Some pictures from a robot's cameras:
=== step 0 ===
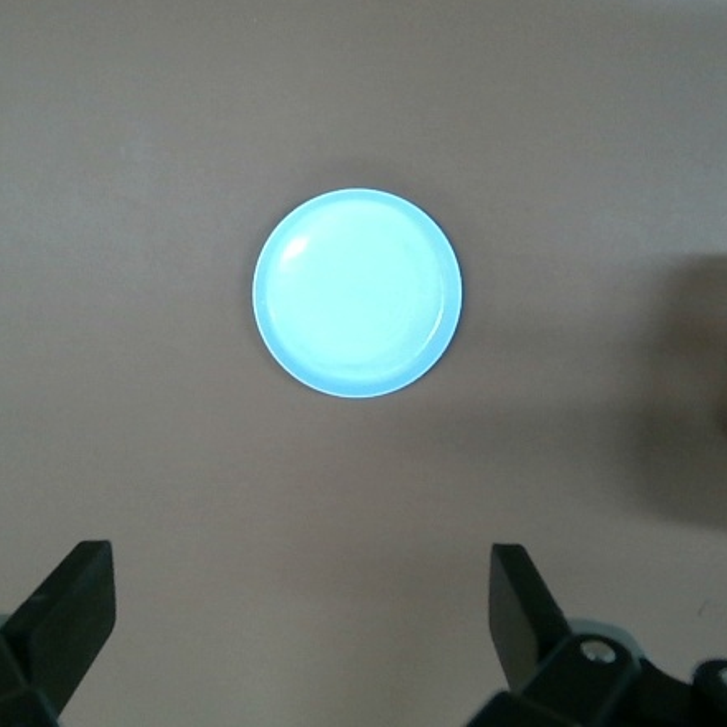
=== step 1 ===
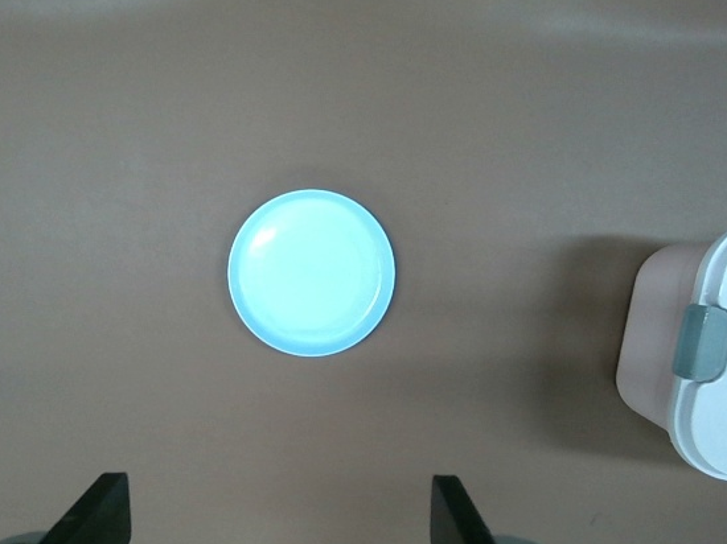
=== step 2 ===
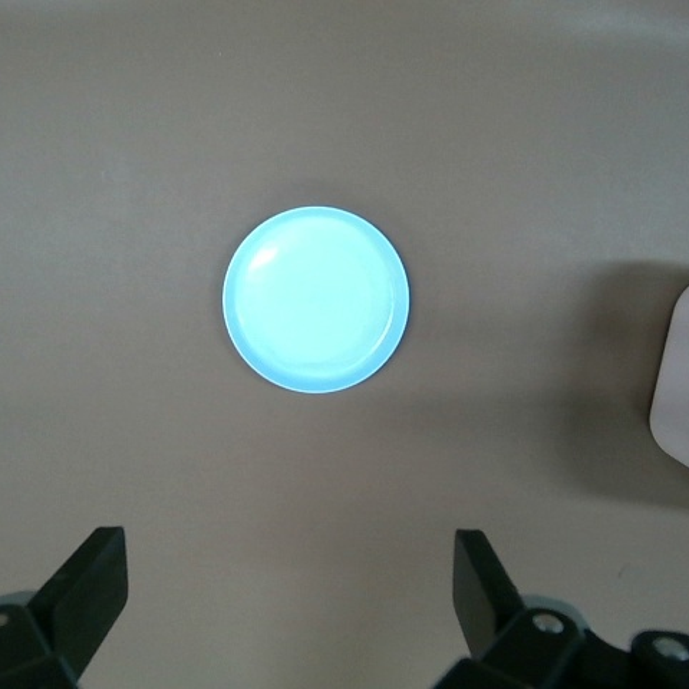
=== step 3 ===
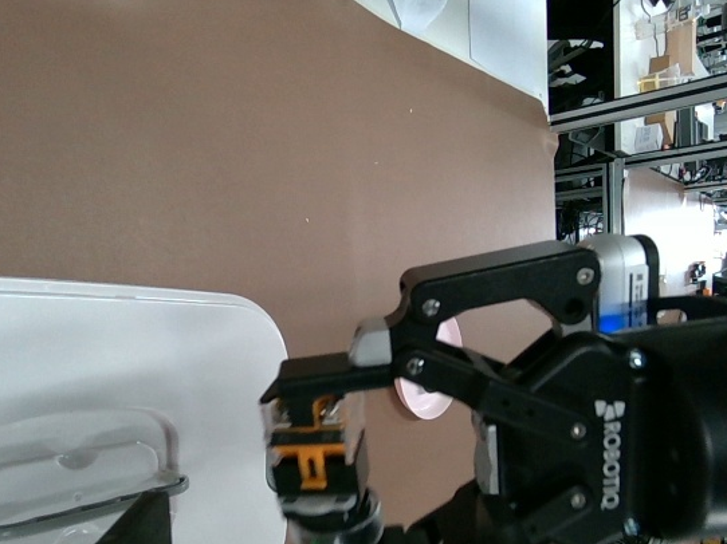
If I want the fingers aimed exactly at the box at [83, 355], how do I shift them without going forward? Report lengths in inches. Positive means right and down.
-6, -1
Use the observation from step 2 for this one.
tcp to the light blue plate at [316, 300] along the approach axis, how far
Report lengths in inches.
16
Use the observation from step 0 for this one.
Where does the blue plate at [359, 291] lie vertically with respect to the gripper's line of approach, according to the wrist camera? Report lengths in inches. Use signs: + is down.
-3
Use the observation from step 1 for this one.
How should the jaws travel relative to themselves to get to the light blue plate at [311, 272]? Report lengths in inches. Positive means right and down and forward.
0, -3, 17
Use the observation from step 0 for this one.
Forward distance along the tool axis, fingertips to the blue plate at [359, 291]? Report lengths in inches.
17
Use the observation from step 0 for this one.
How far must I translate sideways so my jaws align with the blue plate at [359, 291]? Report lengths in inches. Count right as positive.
1
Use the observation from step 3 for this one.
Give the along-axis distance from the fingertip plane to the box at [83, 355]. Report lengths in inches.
5
